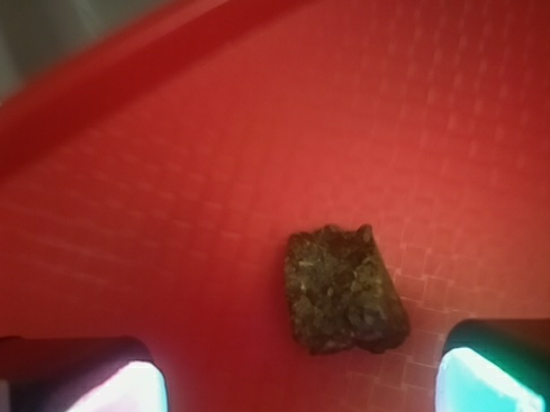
How much more distant than the point at (236, 399) is the point at (243, 47)? Measure in metres. Format: JSON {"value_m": 0.025}
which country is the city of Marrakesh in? Morocco
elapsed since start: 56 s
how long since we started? It's been 56 seconds since the start.
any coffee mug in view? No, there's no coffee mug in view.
What's the camera depth reading for the rock at (343, 291)? Measure in metres. Format: JSON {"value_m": 0.089}
Estimate depth: the point at (390, 317). Measure in metres. Format: JSON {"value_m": 0.089}
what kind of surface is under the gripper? It's a red surface with a fine grid-like texture.
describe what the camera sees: A small, rough brown chunk sits on a red textured surface with a raised rim, with the gripper's glossy fingertips showing at the bottom corners.
distance the point at (390, 317) and the rock at (343, 291)
Measure in metres. Format: JSON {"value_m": 0.013}
